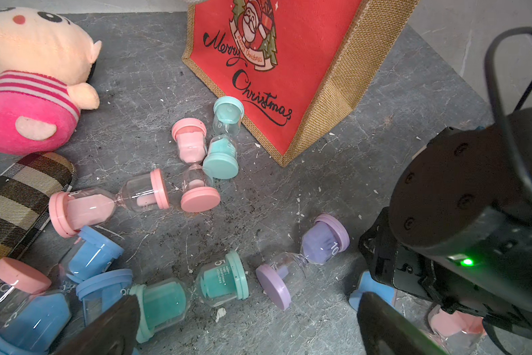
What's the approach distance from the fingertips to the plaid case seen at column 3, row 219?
About 10.8 centimetres
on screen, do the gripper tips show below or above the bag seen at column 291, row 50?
Below
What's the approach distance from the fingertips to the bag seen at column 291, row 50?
About 21.9 centimetres
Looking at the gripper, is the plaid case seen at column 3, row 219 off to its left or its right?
Left
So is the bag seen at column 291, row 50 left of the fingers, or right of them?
Right
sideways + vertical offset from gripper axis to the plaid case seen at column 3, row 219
Left 22.5 centimetres / down 3.4 centimetres
